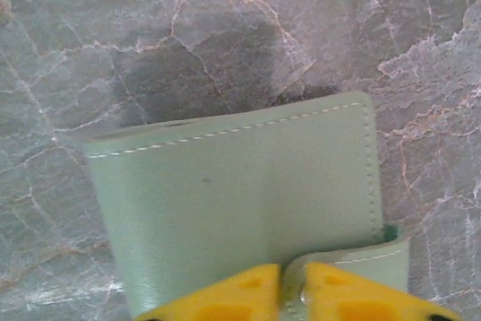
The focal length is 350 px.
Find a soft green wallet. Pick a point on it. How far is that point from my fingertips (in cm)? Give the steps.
Where the fingertips would meet: pixel (291, 277), depth ~ 9.3 cm
Soft green wallet: pixel (208, 198), depth ~ 8.8 cm
Forward = object depth - fingertip depth = 8.8 - 9.3 = -0.5 cm
Right of the fingertips ~ -2.1 cm
Down from the fingertips ~ -2.2 cm
Straight-line distance = sqrt(forward**2 + right**2 + down**2) = sqrt((-0.5)**2 + (-2.1)**2 + (-2.2)**2) = 3.1 cm
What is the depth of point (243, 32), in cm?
9.7
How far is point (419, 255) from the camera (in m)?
0.126
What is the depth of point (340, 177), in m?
0.097
